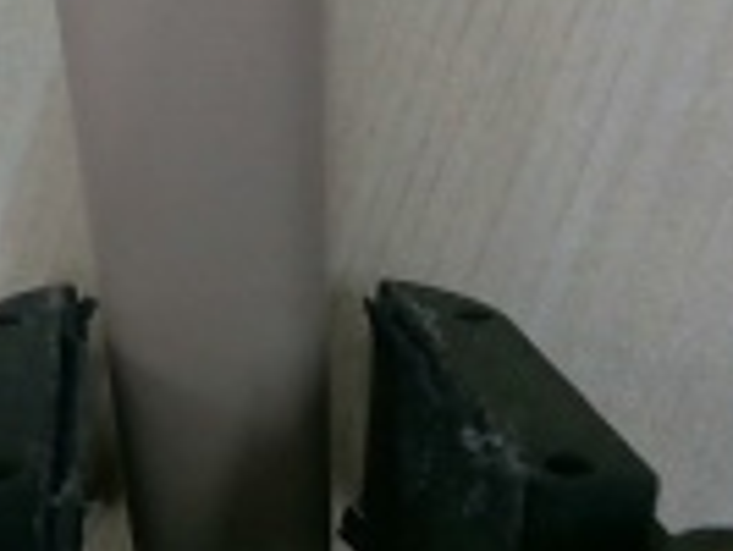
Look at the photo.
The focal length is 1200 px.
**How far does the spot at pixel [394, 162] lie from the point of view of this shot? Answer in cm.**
Roughly 11.9 centimetres from the viewpoint.

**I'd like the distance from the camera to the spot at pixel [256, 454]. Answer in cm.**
Roughly 9.2 centimetres from the viewpoint.

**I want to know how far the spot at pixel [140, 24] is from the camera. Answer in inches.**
3.3 inches from the camera.

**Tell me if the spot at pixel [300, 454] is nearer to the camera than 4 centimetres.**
Nope

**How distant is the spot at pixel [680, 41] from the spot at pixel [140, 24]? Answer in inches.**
Around 2.3 inches.

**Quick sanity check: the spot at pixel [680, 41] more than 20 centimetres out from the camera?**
Nope

